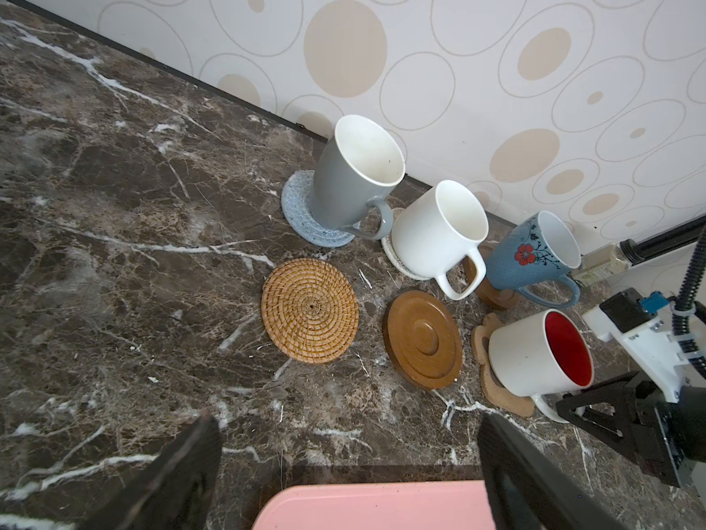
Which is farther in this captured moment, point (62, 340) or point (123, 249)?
point (123, 249)

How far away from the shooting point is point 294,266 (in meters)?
0.32

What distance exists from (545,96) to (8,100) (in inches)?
23.87

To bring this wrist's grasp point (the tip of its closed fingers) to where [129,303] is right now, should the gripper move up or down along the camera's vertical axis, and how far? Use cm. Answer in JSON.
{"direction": "up", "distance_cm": 2.2}

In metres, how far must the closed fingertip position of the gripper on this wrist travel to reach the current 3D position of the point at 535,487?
0.05

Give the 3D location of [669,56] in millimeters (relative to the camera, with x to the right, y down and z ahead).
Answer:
(398, -245, 377)

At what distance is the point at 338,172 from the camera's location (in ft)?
0.91

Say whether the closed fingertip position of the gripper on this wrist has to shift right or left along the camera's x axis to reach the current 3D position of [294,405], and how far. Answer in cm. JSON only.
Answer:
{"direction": "left", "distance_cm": 5.0}

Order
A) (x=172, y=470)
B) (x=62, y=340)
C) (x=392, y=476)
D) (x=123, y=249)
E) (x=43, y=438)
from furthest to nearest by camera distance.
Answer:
(x=392, y=476) > (x=123, y=249) > (x=62, y=340) > (x=43, y=438) > (x=172, y=470)

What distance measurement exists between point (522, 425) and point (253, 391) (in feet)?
1.11

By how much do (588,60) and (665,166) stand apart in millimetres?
281

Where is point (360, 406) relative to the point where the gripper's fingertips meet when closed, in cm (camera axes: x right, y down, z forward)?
(0.9, 7.9, 19.8)

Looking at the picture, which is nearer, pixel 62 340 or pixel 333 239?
pixel 62 340

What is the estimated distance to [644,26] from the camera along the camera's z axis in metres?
0.35

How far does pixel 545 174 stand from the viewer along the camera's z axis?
536 mm

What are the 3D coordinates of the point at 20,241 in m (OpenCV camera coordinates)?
(-0.253, -0.017, 0.223)

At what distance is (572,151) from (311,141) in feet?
1.41

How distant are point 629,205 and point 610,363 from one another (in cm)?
29.2

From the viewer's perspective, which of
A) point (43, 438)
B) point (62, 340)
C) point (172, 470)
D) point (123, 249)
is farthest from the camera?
point (123, 249)

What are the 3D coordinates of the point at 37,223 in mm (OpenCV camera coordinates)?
(-250, -31, 232)

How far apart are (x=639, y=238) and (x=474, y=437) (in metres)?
0.65

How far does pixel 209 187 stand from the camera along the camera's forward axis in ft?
1.03

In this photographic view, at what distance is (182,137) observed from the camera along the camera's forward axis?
326 mm

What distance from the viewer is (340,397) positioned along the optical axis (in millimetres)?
287

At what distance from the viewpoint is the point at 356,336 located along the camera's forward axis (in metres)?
0.32

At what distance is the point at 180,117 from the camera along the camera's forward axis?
1.101ft

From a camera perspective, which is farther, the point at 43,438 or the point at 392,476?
the point at 392,476
